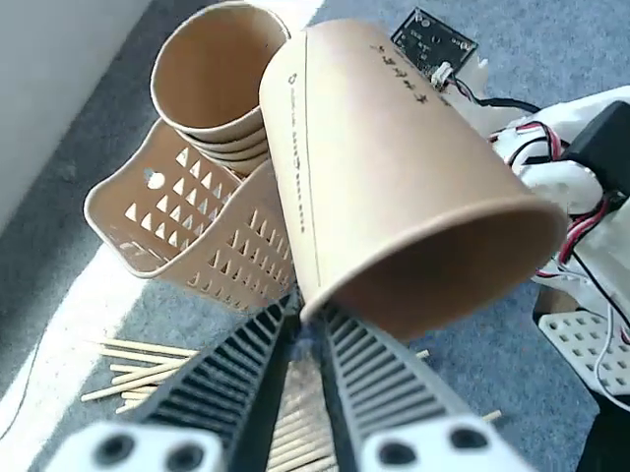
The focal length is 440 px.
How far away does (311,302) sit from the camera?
0.384 feet

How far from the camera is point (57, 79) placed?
0.49 meters

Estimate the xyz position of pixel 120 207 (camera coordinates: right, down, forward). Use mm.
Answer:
(-116, -16, 265)

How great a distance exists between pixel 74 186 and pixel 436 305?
17.72 inches

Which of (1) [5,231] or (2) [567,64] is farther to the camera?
(1) [5,231]

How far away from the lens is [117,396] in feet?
1.24

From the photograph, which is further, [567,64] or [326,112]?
[567,64]

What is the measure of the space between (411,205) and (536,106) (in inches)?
13.04

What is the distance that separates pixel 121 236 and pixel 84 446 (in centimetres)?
20.2

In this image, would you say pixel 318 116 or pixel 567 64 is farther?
pixel 567 64

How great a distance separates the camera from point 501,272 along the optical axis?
0.15m

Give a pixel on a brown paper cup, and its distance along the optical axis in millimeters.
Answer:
(394, 188), 106 millimeters

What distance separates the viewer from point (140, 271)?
9.02 inches

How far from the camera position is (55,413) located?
390 mm

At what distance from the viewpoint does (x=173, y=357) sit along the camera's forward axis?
1.236 feet

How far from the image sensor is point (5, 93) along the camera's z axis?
44.8 centimetres

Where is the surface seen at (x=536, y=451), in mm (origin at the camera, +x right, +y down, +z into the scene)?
(142, 140, 286)

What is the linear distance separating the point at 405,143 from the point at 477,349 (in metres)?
0.24
